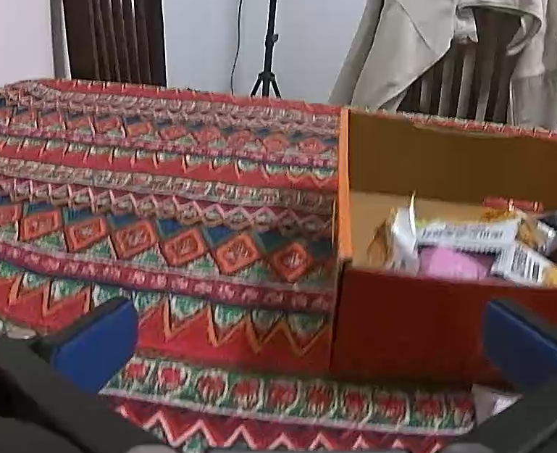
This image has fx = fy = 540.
The distance between the lens and the tabletop located at (172, 208) is 40.2 cm.
The distance from the camera to pixel (29, 397) is 7.5 cm.
The camera is separated from pixel (145, 307) by 30.0 cm.
For pixel (170, 269) versus pixel (529, 36), the deeper object is pixel (529, 36).
In the depth comparison of pixel (93, 117) and the beige jacket located at (462, 34), the closer one is pixel (93, 117).
